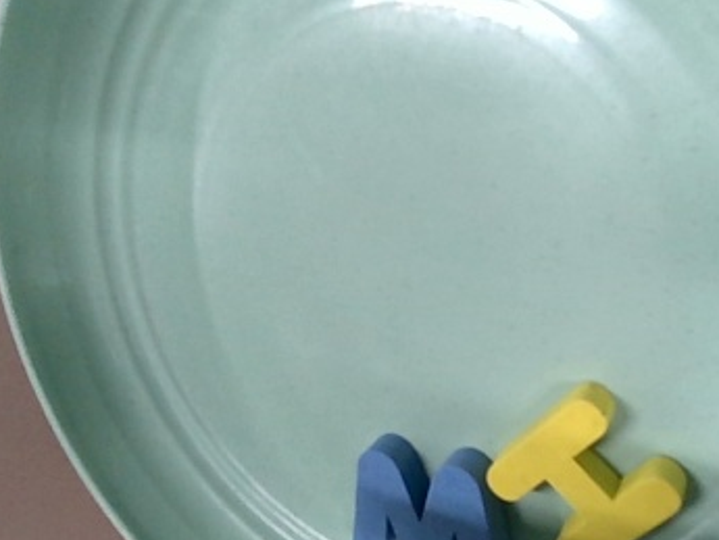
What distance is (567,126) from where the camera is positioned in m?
0.145

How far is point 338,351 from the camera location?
0.603 ft

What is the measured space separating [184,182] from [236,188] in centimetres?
1.3

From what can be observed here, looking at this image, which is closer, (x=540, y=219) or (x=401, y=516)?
(x=540, y=219)

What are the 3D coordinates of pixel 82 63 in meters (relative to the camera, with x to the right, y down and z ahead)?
(-0.056, -0.042, 0.175)

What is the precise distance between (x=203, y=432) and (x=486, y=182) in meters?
0.100

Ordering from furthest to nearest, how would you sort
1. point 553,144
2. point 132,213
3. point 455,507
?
point 132,213, point 455,507, point 553,144

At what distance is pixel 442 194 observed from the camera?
0.161 metres

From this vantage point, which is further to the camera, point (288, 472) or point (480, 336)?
point (288, 472)

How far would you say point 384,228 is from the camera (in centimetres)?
17.0

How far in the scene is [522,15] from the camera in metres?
0.144

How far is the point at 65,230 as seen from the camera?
192 millimetres

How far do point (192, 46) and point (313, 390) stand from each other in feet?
0.261

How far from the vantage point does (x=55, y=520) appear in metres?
0.267

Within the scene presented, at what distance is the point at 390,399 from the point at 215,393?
0.048 metres

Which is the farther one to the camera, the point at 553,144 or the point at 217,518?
the point at 217,518

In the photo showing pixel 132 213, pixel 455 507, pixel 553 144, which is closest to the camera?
pixel 553 144

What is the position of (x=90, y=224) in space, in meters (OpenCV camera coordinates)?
(-0.060, -0.010, 0.193)

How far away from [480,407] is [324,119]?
0.225 feet

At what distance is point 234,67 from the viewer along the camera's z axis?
6.90 inches

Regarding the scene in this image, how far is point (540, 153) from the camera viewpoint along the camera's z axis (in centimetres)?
14.9

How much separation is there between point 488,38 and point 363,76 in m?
0.028

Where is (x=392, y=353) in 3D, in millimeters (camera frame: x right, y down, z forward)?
(8, 18, 177)
